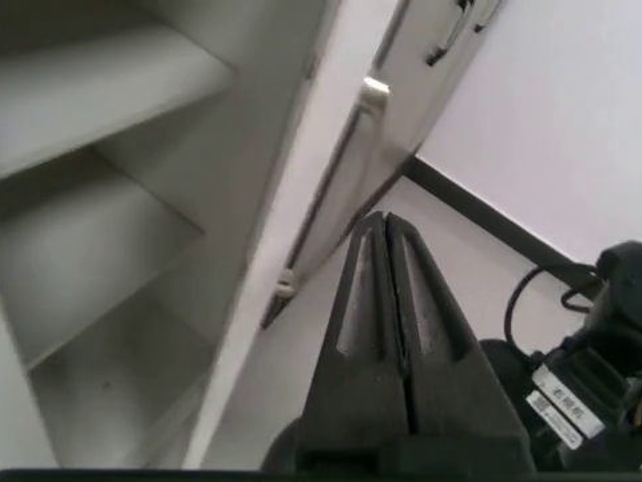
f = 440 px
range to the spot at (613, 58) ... 1014 mm.
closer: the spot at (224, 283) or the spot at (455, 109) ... The spot at (224, 283).
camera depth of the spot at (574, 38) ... 1115 mm.
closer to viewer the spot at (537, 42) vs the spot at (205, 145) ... The spot at (205, 145).
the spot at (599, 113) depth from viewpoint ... 1068 mm.
